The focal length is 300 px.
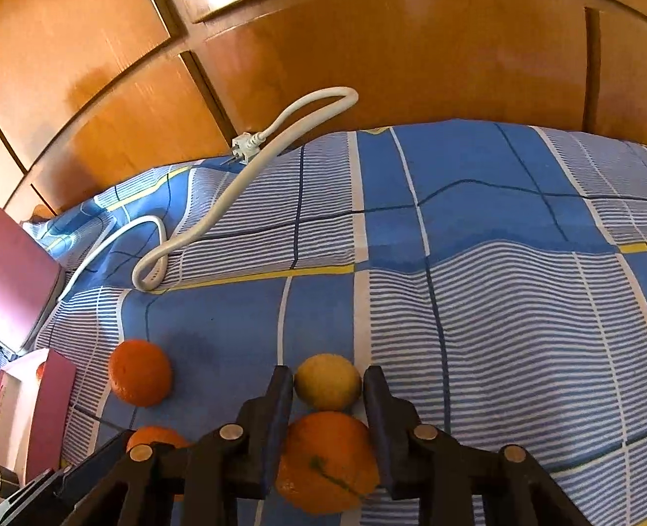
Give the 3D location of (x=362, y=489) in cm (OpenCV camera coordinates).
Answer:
(1.3, 7.7, 8.2)

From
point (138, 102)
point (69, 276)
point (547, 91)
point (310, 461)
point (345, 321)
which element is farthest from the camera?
point (69, 276)

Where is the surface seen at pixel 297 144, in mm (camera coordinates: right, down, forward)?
(-26, -116, 278)

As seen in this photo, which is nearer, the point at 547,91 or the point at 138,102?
the point at 547,91

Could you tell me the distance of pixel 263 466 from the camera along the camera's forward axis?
65 mm

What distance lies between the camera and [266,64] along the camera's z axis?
0.23 metres

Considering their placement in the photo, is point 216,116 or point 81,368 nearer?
point 81,368

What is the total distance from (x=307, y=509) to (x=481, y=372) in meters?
0.09

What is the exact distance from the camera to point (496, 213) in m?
0.16

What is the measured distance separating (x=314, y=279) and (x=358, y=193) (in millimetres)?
77

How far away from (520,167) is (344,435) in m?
0.21

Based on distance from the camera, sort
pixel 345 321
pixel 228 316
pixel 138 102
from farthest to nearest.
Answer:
pixel 138 102
pixel 228 316
pixel 345 321

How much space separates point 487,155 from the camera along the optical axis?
192mm

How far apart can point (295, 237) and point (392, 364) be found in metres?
0.11

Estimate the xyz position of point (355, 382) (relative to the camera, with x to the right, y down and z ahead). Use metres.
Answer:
(0.013, 0.048, 0.113)

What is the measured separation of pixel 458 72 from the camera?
0.710 feet

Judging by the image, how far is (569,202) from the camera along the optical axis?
152mm

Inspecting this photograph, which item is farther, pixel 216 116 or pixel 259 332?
pixel 216 116

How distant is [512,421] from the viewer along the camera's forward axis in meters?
0.09

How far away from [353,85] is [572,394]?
0.28 meters

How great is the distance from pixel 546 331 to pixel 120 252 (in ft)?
1.11

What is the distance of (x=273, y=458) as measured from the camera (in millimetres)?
73

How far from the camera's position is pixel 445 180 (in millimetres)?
189
